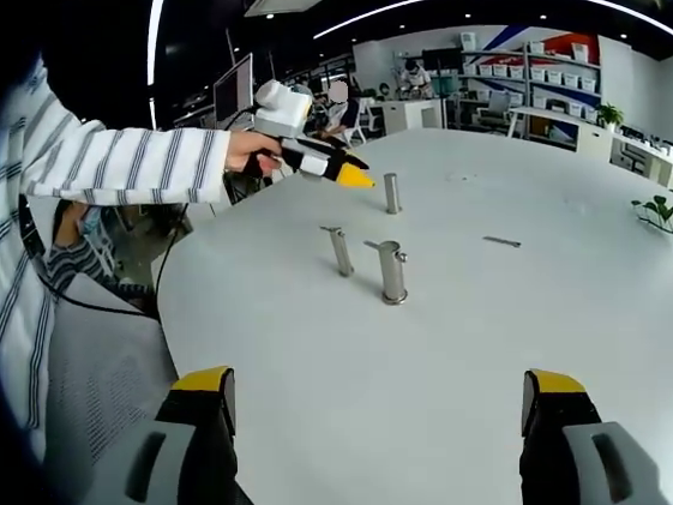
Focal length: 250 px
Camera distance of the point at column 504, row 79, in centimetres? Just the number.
335.7
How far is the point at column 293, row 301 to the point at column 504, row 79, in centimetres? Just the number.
572.9
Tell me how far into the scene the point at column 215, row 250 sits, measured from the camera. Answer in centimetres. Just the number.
46.0
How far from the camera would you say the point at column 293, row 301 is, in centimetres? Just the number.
29.1
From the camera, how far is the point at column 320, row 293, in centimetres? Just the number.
29.2
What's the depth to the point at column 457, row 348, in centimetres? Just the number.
19.0
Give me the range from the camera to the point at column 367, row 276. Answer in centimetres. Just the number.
29.7
